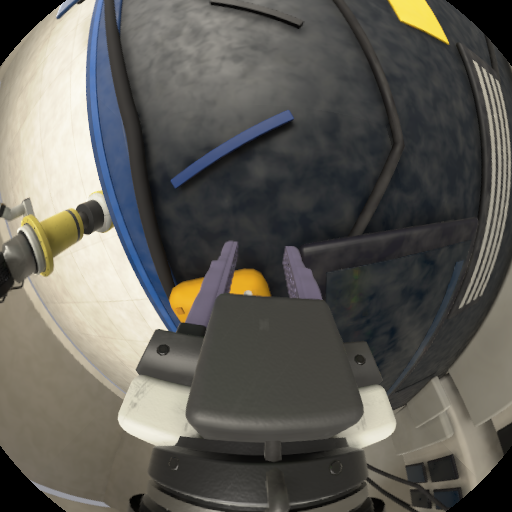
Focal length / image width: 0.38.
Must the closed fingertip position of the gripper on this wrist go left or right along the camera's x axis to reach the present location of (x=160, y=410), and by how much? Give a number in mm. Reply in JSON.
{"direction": "left", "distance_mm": 29}

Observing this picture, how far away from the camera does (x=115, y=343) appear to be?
1894mm

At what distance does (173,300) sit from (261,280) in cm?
16.9

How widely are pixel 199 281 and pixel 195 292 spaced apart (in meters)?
0.024

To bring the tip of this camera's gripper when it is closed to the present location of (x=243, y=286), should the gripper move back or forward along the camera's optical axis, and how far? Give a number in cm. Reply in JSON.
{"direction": "forward", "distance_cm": 14.0}

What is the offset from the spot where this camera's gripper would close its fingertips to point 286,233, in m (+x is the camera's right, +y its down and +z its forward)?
(0.049, -0.036, 0.163)

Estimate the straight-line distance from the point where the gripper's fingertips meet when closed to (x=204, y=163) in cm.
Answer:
19.1

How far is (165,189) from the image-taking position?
0.299 meters

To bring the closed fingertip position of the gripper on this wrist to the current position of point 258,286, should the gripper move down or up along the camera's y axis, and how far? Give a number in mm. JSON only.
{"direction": "down", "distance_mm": 53}

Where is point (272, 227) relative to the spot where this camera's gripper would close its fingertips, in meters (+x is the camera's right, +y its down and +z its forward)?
(0.024, -0.046, 0.159)

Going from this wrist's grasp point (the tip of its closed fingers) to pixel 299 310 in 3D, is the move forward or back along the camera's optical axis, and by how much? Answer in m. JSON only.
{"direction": "back", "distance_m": 0.123}

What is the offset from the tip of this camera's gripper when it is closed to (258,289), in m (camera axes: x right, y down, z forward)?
(0.000, 0.058, 0.144)

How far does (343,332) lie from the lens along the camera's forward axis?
1.213 feet

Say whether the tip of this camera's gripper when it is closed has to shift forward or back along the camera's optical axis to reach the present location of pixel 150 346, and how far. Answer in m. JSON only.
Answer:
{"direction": "back", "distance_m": 0.116}

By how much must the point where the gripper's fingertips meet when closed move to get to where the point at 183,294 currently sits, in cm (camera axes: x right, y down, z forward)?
(-13.6, 7.3, 15.8)

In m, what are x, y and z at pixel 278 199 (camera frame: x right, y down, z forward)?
(0.037, -0.093, 0.304)

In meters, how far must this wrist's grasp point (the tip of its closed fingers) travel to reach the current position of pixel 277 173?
0.175

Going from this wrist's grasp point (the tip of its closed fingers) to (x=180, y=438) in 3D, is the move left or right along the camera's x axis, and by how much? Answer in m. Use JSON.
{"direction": "left", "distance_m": 0.022}

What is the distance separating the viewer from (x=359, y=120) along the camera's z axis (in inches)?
9.11
